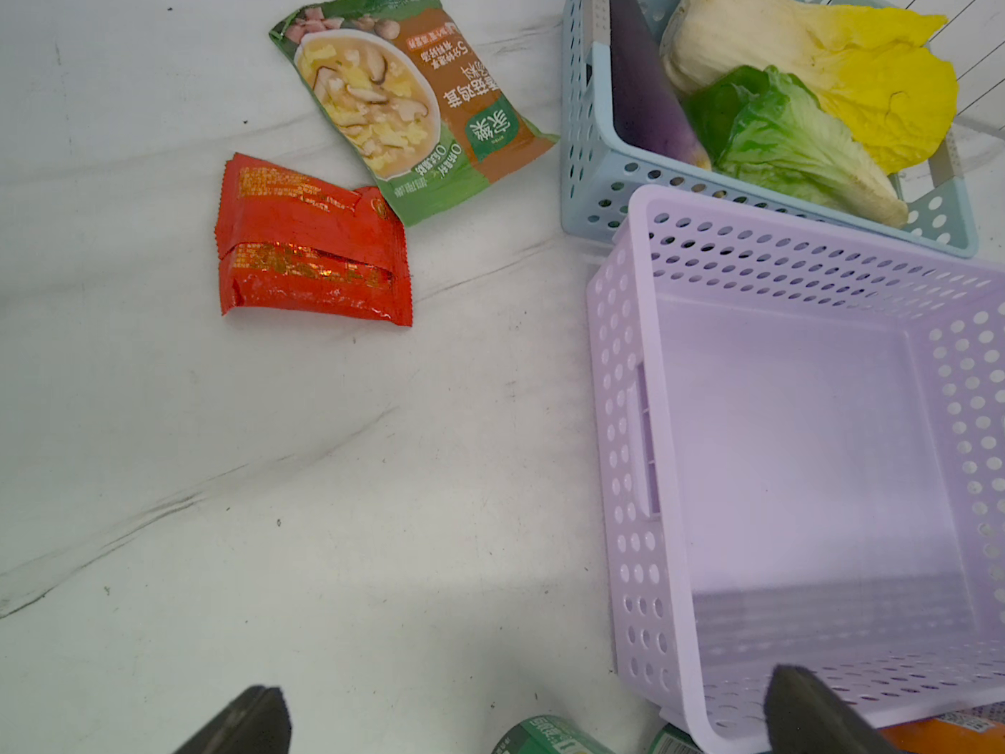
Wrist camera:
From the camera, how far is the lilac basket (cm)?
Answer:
Approximately 35.6 cm.
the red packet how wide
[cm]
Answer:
Approximately 9.8 cm.
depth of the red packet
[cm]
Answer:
Approximately 25.1 cm.
